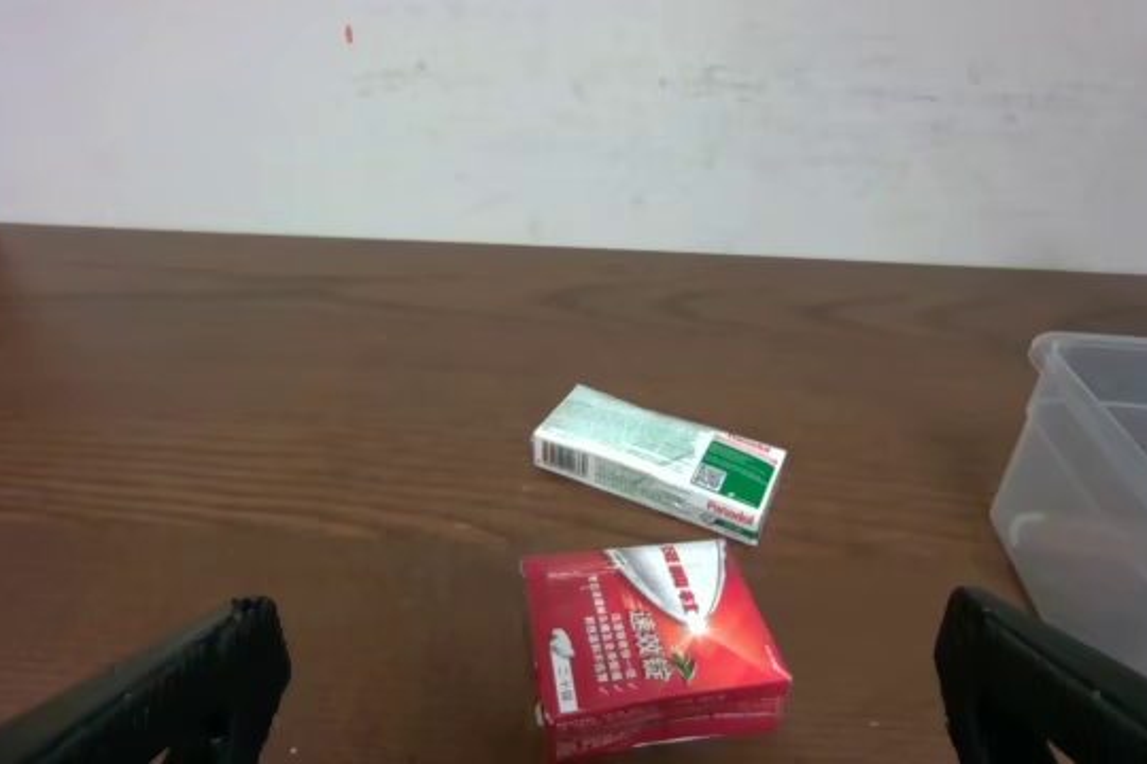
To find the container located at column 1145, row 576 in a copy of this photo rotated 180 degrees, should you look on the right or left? Left.
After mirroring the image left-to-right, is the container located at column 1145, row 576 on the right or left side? Left.
